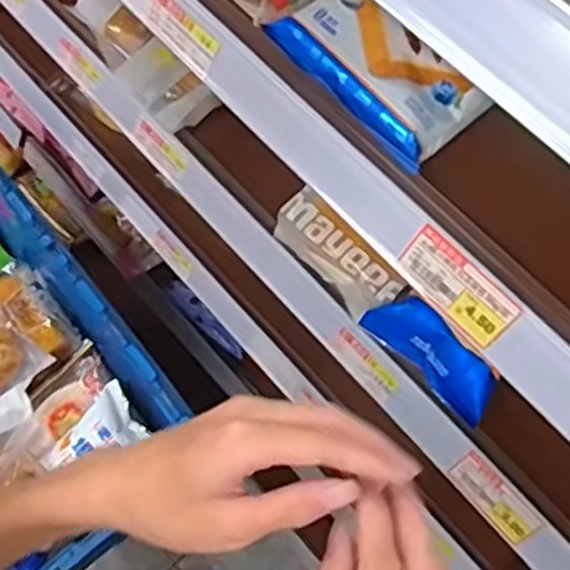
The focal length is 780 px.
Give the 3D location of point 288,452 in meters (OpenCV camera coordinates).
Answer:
(0.001, 0.077, 0.363)

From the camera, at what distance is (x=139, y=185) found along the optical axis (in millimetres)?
901

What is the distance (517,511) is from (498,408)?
3.19 inches

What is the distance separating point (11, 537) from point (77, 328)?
1.957ft

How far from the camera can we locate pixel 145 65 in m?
0.662

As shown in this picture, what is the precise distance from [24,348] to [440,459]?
491 millimetres

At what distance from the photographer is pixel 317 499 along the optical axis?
372mm

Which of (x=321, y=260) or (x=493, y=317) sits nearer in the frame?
(x=493, y=317)

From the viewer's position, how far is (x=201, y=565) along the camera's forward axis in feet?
4.690

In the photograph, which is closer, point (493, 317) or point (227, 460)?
point (227, 460)

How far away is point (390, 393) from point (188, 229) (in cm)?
35.3

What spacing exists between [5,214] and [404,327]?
0.679 meters

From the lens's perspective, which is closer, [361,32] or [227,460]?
[227,460]

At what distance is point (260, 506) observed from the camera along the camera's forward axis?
369 millimetres

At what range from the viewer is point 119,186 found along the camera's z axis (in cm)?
93.4

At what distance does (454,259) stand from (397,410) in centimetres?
21.8

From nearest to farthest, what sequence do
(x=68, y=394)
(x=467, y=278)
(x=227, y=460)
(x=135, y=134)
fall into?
(x=227, y=460)
(x=467, y=278)
(x=135, y=134)
(x=68, y=394)

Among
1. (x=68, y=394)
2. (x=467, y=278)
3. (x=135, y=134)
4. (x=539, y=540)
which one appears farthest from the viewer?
(x=68, y=394)

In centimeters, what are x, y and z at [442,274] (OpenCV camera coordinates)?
(8.8, -0.6, 45.0)

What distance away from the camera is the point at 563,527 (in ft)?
1.896

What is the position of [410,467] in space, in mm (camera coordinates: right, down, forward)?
(60, 88, 384)

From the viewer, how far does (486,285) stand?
437mm

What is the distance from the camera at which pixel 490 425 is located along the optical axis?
0.582 meters
